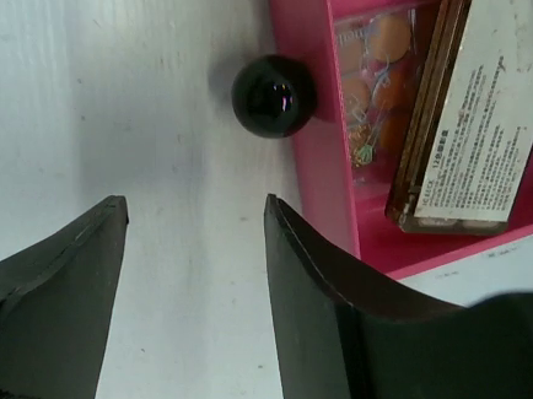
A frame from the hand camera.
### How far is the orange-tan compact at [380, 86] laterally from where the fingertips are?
It comes to 2.9 in to the right.

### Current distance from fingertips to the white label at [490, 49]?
About 4.7 in.

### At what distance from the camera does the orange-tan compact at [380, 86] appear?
Its depth is about 7.8 in.

